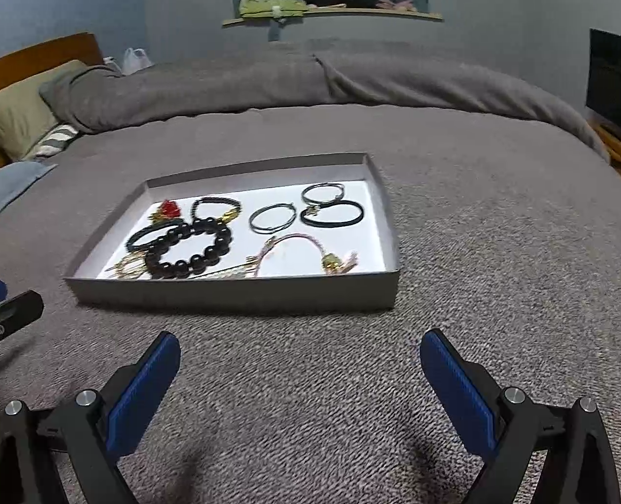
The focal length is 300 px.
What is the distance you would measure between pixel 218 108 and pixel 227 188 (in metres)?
0.46

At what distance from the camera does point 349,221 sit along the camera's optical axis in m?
0.27

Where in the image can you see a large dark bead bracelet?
(189, 252)

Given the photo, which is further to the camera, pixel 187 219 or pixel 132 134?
pixel 132 134

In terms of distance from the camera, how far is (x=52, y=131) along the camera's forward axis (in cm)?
74.6

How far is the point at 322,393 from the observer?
0.15 m

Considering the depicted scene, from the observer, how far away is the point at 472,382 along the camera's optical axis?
2.90 inches

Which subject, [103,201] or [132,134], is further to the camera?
[132,134]

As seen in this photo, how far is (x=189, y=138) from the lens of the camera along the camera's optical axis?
555 mm

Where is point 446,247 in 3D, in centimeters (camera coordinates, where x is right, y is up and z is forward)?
(11.6, 0.4, 23.8)

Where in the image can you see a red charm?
(168, 210)

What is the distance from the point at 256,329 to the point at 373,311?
8.0 centimetres

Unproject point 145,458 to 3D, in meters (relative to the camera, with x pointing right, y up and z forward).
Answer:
(-0.092, -0.118, 0.121)

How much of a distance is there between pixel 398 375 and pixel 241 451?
0.10 meters

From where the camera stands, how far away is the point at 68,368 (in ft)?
0.55

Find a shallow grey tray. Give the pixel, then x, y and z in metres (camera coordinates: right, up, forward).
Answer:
(233, 296), at (-0.052, -0.030, 0.196)

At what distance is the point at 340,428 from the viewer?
0.442 feet

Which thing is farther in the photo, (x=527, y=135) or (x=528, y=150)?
(x=527, y=135)

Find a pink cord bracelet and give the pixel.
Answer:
[296,252]

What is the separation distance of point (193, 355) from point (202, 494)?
0.10 meters

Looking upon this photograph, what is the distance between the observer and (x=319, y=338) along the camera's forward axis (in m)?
0.18
